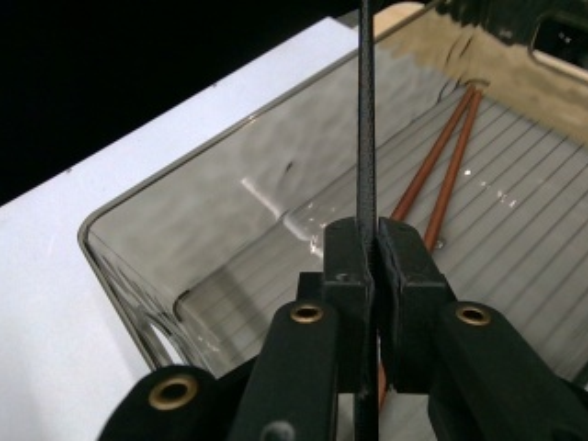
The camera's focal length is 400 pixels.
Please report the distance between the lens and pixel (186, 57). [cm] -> About 34.5 cm from the camera.
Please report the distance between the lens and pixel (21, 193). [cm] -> About 31.6 cm from the camera.
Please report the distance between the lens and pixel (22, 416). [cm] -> About 19.9 cm from the camera.
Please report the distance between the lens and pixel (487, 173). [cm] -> About 22.6 cm from the camera.
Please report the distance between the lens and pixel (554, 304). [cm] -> About 17.6 cm from the camera.
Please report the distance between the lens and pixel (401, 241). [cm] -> About 8.9 cm from the camera.
